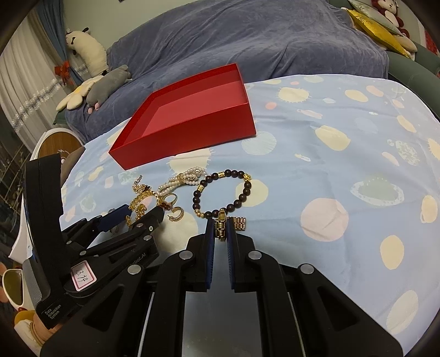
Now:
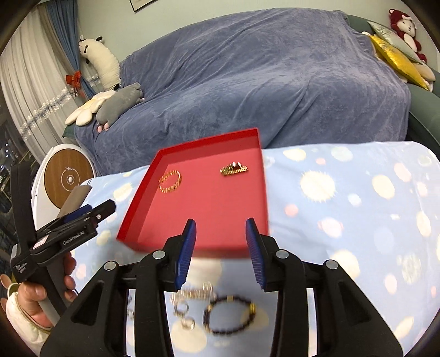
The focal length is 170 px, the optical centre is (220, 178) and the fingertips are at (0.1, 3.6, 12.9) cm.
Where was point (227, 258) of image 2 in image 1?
[215, 140]
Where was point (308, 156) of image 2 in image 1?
[284, 81]
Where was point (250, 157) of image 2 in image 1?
[232, 86]
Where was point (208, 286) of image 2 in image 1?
[197, 170]
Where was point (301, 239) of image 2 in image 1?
[284, 121]
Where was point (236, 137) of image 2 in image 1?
[218, 73]
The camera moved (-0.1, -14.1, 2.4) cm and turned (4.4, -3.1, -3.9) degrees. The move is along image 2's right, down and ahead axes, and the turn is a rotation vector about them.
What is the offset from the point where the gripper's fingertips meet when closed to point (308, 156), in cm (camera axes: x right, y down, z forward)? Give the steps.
Match in image 1: (284, 81)
Lens distortion: too large to triangulate
Estimated depth ≈ 30.3 cm
Right of the camera ≈ 17.6 cm
Down from the camera ≈ -4.3 cm
From the fingertips = (right, down, depth) - fingertips = (17.6, -4.3, 30.3) - (0.1, 3.6, 12.9) = (17.5, -7.9, 17.4) cm
Between the fingers? no
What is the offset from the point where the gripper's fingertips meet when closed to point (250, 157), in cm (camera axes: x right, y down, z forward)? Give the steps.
Match in image 1: (232, 86)
Lens distortion: too large to triangulate
Estimated depth ≈ 34.3 cm
Right of the camera = (x - centre x) * depth / focal length = (250 - 220) * 34.3 / 170 = 6.1 cm
Down from the camera = (y - centre y) * depth / focal length = (157 - 178) * 34.3 / 170 = -4.2 cm
From the fingertips = (right, down, depth) - fingertips = (6.1, -4.2, 34.3) - (0.1, 3.6, 12.9) = (6.0, -7.8, 21.4) cm
Between the fingers? no
